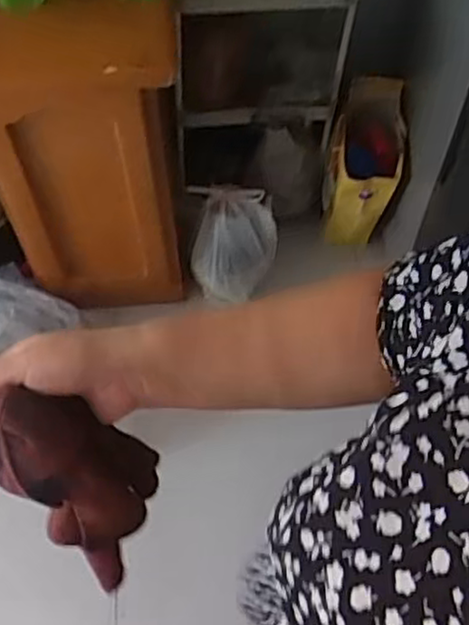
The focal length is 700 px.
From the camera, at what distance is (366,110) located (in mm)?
1579

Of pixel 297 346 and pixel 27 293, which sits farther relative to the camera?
pixel 27 293

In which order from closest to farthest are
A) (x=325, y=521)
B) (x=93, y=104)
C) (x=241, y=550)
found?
1. (x=325, y=521)
2. (x=93, y=104)
3. (x=241, y=550)

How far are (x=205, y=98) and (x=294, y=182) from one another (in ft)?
0.95

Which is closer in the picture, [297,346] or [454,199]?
[297,346]

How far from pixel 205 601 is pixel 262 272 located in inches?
27.77

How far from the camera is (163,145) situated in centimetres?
123.4

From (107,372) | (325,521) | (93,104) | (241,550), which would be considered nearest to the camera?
(325,521)

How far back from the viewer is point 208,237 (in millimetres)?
1472

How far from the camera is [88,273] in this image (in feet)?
4.87

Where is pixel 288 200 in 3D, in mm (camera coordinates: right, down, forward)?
(128, -267, 1668)

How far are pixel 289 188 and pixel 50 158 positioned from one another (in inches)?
24.65

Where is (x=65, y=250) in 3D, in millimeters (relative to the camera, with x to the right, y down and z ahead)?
(-346, -128, 1422)

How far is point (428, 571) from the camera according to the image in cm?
28.0

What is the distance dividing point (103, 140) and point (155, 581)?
853 mm

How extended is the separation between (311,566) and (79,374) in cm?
19.3

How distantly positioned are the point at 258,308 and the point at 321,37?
1.11 m

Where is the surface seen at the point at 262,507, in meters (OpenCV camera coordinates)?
(0.057, 0.405, 1.434)

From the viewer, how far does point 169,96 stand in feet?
3.67

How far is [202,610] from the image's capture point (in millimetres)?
1363

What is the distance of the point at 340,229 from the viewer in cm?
159.1

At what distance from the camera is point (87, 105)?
1.08 m
